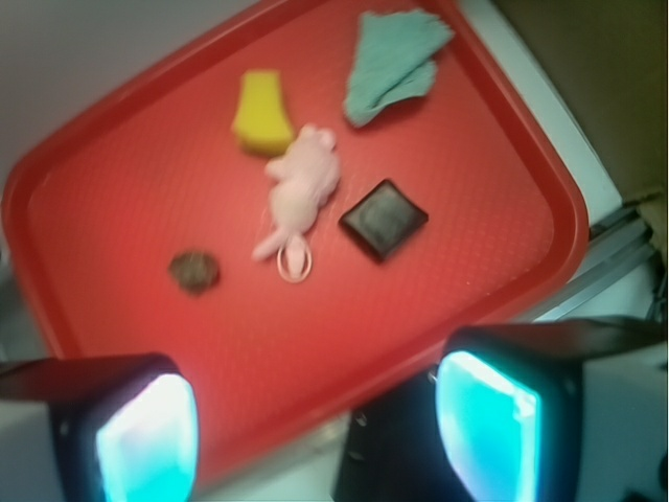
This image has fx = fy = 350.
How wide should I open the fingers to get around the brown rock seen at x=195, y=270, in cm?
3.2cm
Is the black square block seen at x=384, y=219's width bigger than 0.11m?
no
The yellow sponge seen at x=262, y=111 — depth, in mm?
237mm
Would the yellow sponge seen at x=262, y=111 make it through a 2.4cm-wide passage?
no
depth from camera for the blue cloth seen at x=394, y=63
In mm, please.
250mm
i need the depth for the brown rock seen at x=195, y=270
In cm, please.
24.3cm
